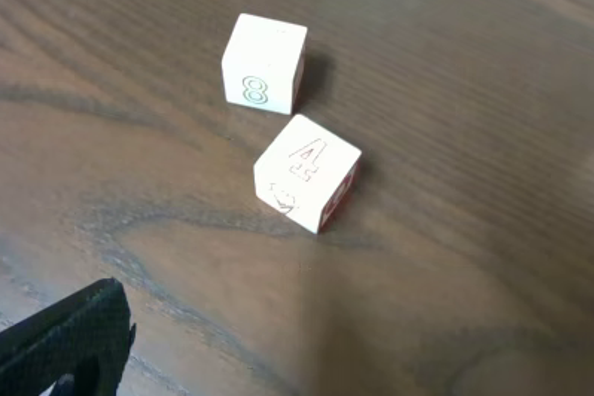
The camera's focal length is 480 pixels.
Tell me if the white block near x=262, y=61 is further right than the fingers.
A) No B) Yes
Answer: A)
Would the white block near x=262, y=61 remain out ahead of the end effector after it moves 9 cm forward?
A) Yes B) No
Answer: A)
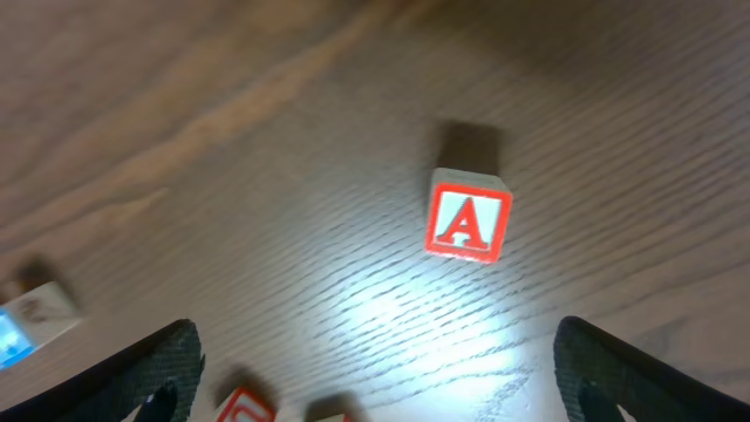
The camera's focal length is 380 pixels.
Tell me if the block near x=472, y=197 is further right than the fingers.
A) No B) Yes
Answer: B)
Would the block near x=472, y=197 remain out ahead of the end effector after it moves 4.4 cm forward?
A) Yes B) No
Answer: A)
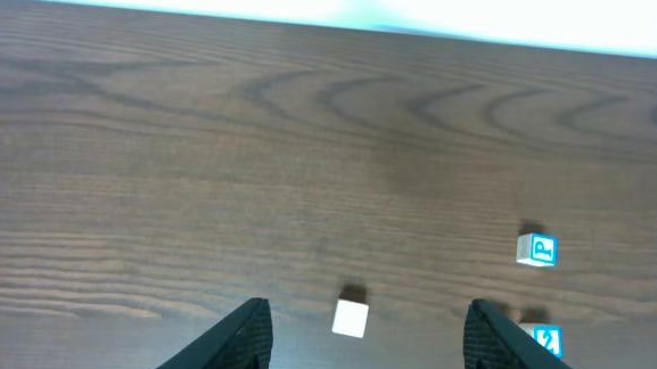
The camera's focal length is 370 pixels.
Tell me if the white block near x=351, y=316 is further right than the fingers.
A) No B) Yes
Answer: A)
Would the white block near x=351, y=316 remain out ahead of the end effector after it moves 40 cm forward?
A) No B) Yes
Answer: A)
